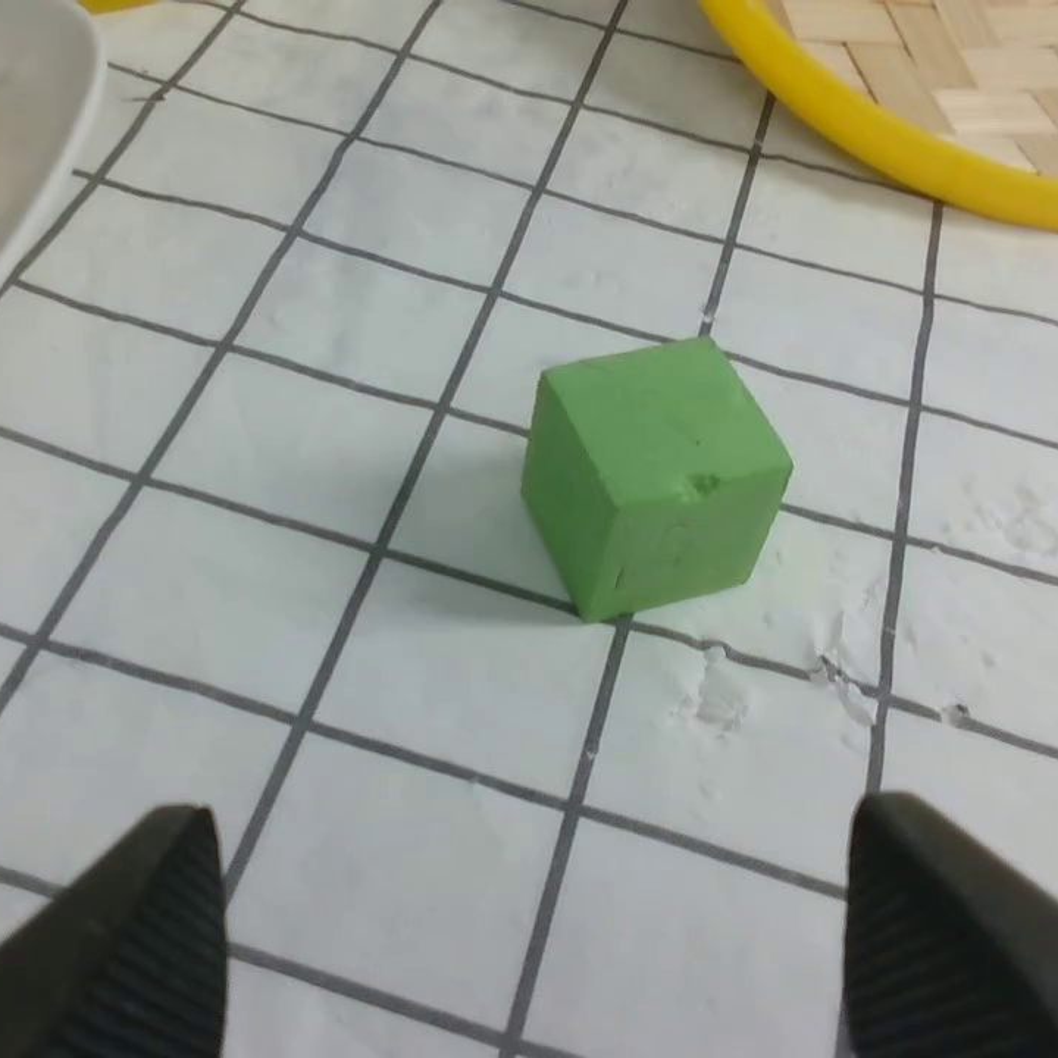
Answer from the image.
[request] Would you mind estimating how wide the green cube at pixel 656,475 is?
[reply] 2.0 inches
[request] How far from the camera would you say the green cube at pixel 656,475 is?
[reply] 8.8 inches
